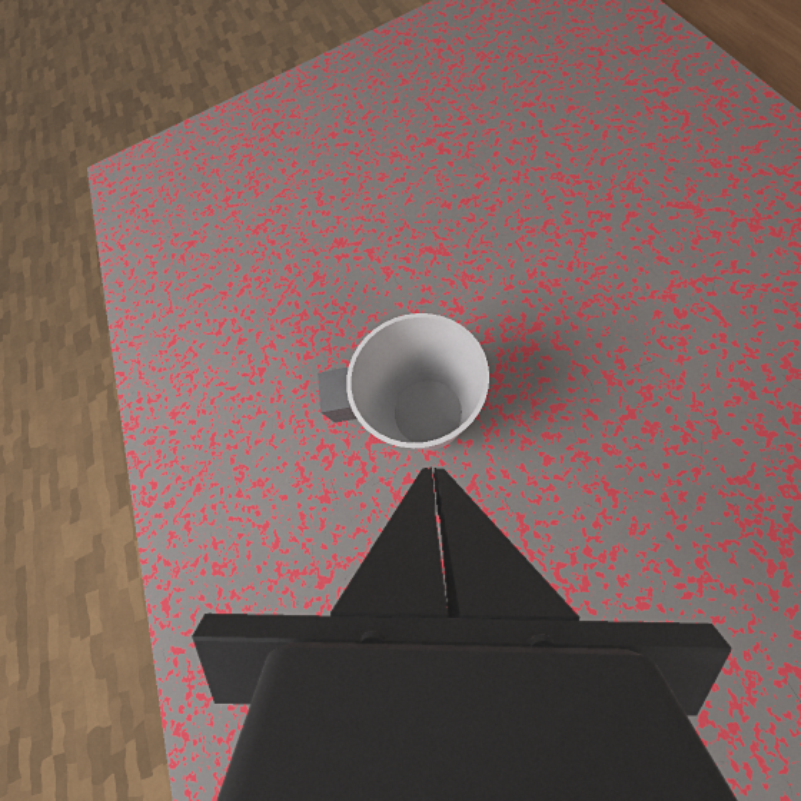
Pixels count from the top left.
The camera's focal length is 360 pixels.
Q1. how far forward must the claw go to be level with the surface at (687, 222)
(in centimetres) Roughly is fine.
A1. Approximately 23cm.

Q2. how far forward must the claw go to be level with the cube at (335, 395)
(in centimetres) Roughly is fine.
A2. Approximately 14cm.

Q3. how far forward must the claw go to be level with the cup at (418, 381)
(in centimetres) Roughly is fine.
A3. Approximately 17cm.

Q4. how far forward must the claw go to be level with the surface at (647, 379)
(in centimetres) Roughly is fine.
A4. Approximately 15cm.

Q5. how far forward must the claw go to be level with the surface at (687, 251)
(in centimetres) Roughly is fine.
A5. Approximately 22cm.

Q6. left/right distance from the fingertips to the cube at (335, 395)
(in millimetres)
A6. Close to 68mm to the left.

